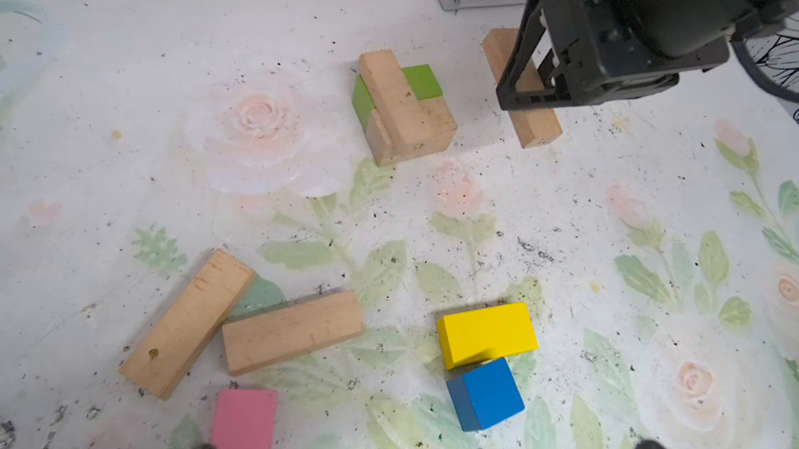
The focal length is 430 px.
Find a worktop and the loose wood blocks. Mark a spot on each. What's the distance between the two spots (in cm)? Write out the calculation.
Worktop: pixel (99, 57), depth ≈ 29.6 cm
Loose wood blocks: pixel (289, 331), depth ≈ 24.1 cm
Gap in the image plane ≈ 22.2 cm
Depth gap = 29.6 − 24.1 = 5.5 cm
Distance = √(gap in the image plane² + depth gap²) = √(22.2² + 5.5²) = 22.9 cm
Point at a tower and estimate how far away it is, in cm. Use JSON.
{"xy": [403, 108], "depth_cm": 29.3}
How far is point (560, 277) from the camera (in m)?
0.323
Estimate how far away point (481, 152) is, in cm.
35.2
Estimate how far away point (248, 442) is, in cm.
21.4
